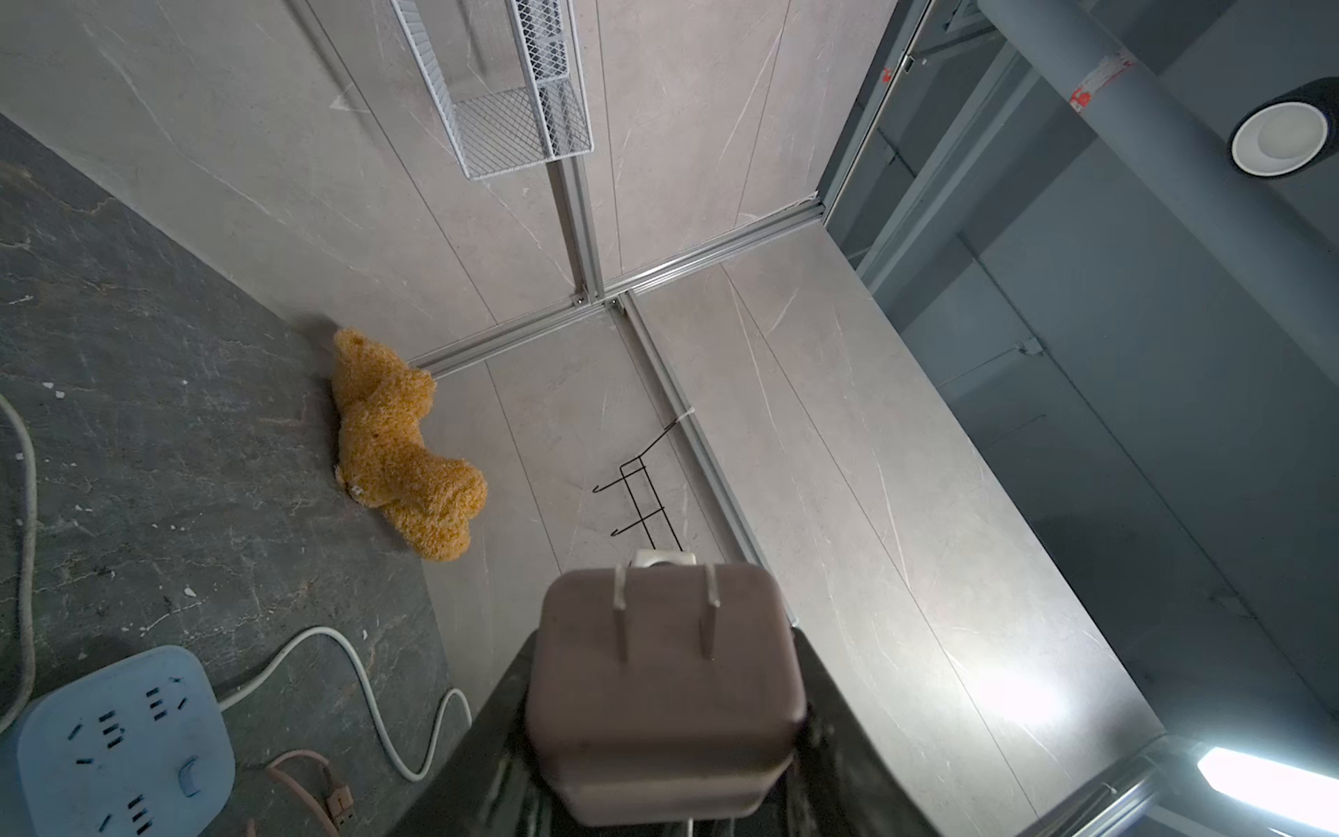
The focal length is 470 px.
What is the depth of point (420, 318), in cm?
76.1
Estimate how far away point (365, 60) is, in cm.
43.9
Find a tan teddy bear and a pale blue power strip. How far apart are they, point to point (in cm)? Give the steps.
Tan teddy bear: at (406, 449), depth ≈ 57.5 cm
Pale blue power strip: at (116, 739), depth ≈ 23.2 cm
Gap in the image plane ≈ 11.2 cm
Depth gap = 57.5 - 23.2 = 34.3 cm
Total distance = √(gap in the image plane² + depth gap²) = √(11.2² + 34.3²) = 36.1 cm
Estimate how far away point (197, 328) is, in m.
0.444
